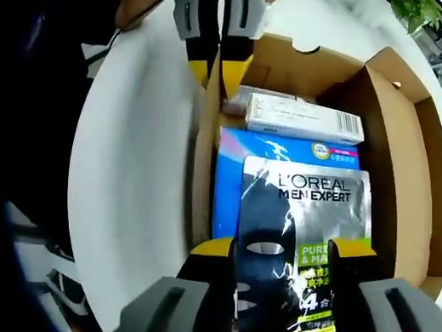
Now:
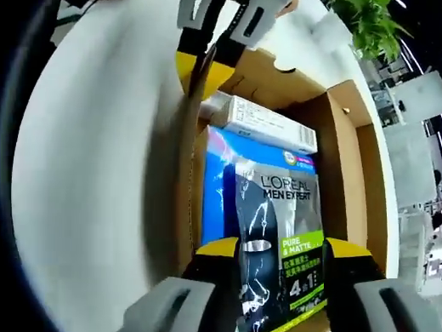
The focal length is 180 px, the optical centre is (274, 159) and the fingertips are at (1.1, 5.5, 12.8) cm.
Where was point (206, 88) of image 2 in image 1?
[225, 87]
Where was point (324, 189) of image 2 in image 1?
[376, 186]
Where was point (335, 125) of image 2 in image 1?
[380, 104]
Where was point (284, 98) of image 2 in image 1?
[321, 81]
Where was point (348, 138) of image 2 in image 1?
[403, 117]
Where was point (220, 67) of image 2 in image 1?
[231, 64]
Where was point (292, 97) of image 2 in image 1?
[330, 79]
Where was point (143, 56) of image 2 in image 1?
[173, 71]
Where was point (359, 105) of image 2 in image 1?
[409, 77]
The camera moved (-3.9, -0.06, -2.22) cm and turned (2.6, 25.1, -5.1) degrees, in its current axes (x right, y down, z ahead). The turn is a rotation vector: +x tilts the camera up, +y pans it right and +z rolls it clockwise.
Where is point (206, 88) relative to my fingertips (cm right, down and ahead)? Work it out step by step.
Same point in image 1: (225, 87)
Lens distortion: large, but it mostly cancels out here
With the camera's turn undone = (225, 87) rotated by (-2.6, -25.1, 5.1) degrees = (133, 71)
Parallax in x = 133 - 206 = -73 px
Pixels from centre = 133 - 274 = -141 px
Depth = (focal length * move right - pixels from centre * move ahead) / parallax = (180 * (-3.9) - (-141) * (-2.22)) / (-73) = (-702 - 313.02) / (-73) = -1015.02 / (-73) = 13.9 cm
Right of the camera ≈ -5.9 cm
Down from the camera ≈ -6.2 cm
Offset = (right, down, depth) - fingertips = (-5.9, -6.2, 13.9) - (1.1, 5.5, 12.8) = (-7.0, -11.7, 1.1) cm
Between the fingers? no
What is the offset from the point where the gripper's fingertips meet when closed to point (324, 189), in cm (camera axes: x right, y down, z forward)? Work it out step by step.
Same point in image 1: (376, 186)
Lens distortion: too large to triangulate
Estimated depth ≈ 20.4 cm
Right of the camera ≈ 5.9 cm
Down from the camera ≈ 3.5 cm
Offset = (right, down, depth) - fingertips = (5.9, 3.5, 20.4) - (1.1, 5.5, 12.8) = (4.8, -2.0, 7.6) cm
Between the fingers? no
